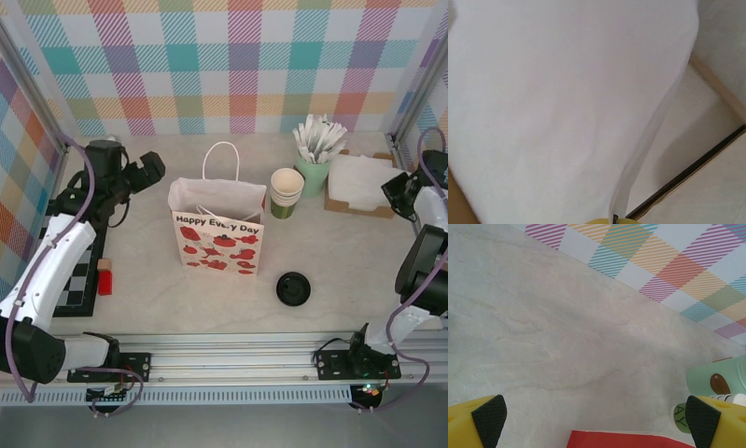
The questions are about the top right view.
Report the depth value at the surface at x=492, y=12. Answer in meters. 0.217 m
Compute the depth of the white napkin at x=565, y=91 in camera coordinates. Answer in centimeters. 19.2 cm
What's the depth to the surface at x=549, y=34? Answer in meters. 0.195 m
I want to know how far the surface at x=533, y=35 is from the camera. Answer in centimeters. 20.0 cm
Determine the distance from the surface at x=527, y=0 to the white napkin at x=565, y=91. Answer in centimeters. 6.6 cm
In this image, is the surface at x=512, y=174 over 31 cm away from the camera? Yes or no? no
